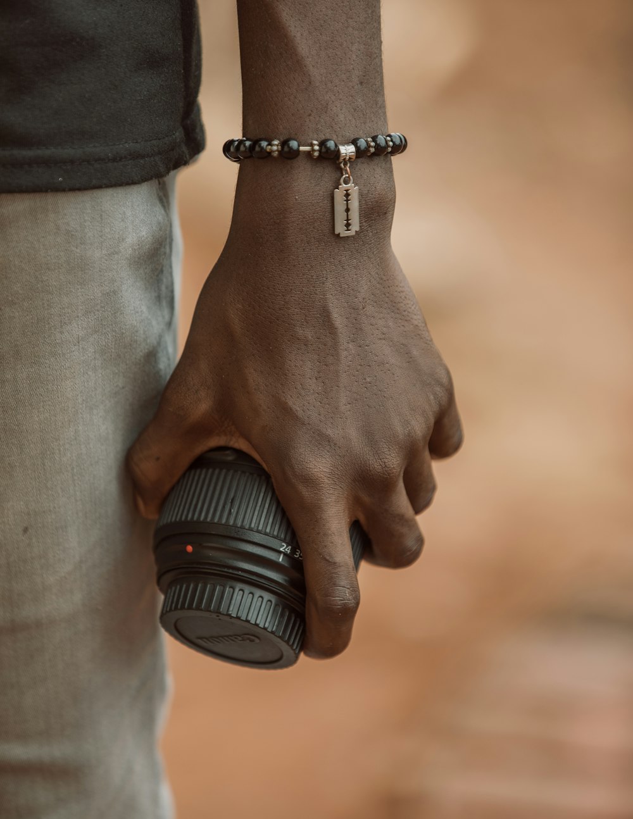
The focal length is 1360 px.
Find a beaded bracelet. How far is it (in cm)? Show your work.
Location: (323, 152)
Opposite edges: (223, 145), (404, 152)
Size in pixels = √((404 - 223)² + (152 - 145)²) = 181 px
True size ≈ 7.4 cm
Distance = focal length · true size / size in pixels = 1360 · 7.4 / 181 = 55.6 cm
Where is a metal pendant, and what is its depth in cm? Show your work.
Location: (346, 207)
Opposite edges: (345, 235), (348, 166)
Size in pixels = √((348 - 345)² + (235 - 166)²) = 69 px
True size ≈ 2.8 cm
Distance = focal length · true size / size in pixels = 1360 · 2.8 / 69 = 55.2 cm
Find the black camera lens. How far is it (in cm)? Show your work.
Location: (233, 563)
Opposite edges: (206, 452), (257, 666)
Size in pixels = √((257 - 206)² + (666 - 452)²) = 220 px
True size ≈ 9.3 cm
Distance = focal length · true size / size in pixels = 1360 · 9.3 / 220 = 57.5 cm
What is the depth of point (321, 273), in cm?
56.6
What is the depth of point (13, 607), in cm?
58.4
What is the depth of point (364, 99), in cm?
57.1
